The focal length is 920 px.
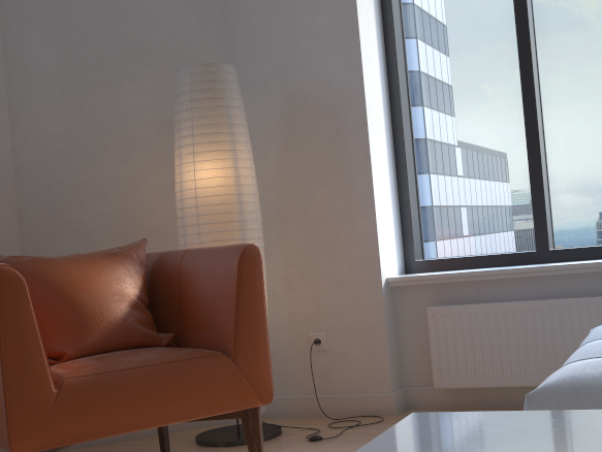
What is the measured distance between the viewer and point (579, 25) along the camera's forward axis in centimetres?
409

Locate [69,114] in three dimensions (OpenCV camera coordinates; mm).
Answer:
(-1001, -485, 4021)

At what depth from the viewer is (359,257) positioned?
4.04 metres

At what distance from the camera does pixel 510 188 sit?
4.22m

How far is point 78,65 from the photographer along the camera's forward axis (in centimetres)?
405

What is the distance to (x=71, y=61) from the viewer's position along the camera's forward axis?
13.2 feet

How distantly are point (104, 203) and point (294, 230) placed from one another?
847 mm

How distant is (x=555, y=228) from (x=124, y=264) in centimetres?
200

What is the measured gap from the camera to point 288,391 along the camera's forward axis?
165 inches

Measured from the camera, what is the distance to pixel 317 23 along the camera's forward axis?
4.11 m

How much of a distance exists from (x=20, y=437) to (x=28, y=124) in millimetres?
1765

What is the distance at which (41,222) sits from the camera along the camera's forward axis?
3.95 metres

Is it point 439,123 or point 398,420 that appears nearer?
point 398,420

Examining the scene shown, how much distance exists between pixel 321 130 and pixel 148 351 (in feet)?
5.01

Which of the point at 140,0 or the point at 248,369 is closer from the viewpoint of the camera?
the point at 248,369

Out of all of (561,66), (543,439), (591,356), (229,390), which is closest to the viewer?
(543,439)

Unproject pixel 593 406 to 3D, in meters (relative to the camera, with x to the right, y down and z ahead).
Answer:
(0.61, 0.38, 1.88)

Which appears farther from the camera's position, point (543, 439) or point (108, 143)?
point (108, 143)

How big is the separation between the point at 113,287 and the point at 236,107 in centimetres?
103

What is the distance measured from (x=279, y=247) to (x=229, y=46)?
96cm

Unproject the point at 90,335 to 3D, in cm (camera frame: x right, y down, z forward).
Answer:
(-68, 35, 297)

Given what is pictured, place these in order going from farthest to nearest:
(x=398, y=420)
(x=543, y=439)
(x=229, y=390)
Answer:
(x=398, y=420) → (x=229, y=390) → (x=543, y=439)

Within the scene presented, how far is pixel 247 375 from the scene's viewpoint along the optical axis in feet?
9.75
